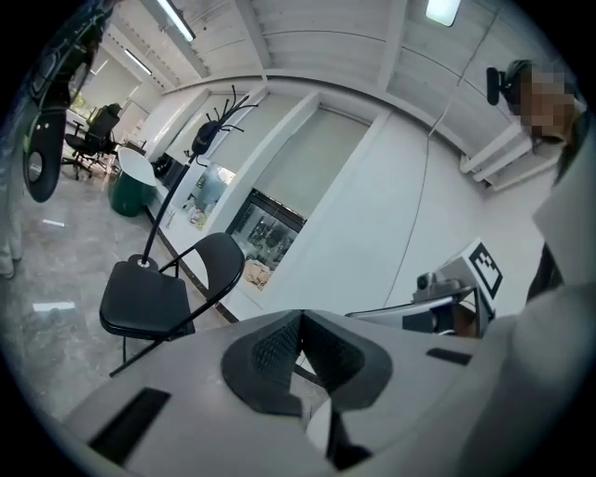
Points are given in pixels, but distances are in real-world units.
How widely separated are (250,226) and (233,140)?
1188 millimetres

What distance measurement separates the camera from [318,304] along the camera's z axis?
1000 mm

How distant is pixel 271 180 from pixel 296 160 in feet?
1.106

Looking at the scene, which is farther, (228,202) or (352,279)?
(228,202)

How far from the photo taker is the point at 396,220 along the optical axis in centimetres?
96.7

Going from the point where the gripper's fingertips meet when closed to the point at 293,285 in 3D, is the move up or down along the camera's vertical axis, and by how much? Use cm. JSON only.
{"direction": "down", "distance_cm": 28.8}

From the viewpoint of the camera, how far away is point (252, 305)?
3.536 feet

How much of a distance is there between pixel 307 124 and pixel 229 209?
1.343 m

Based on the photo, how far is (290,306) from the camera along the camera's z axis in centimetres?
103.1

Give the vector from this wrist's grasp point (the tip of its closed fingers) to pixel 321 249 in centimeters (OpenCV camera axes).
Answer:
(16.2, 0.8, 93.2)

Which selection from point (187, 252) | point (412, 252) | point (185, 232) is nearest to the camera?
point (187, 252)

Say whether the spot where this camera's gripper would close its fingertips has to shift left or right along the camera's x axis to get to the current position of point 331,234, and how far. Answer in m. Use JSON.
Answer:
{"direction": "right", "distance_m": 0.233}

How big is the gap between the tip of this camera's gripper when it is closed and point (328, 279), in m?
0.953

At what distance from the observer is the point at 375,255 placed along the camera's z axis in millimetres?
969

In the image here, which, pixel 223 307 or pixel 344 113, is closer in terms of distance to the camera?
pixel 223 307

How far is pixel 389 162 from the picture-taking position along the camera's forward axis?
1.023 meters

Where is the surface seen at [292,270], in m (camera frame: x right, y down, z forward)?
(-0.048, 0.227, 1.057)

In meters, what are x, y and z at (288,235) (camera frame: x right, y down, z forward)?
(-0.111, -0.059, 1.413)

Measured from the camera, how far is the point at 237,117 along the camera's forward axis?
1500mm

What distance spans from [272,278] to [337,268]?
1.667 feet

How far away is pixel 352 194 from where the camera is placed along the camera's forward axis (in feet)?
3.435

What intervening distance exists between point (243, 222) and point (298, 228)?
665 millimetres

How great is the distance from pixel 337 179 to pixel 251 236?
1049 mm

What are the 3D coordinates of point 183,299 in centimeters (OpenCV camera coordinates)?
(-58.3, 29.7, 56.2)

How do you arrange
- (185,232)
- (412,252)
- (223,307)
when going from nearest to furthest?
(412,252) → (223,307) → (185,232)

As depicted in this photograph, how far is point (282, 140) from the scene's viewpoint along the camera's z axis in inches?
52.91

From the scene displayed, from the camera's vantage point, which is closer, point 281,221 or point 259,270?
point 259,270
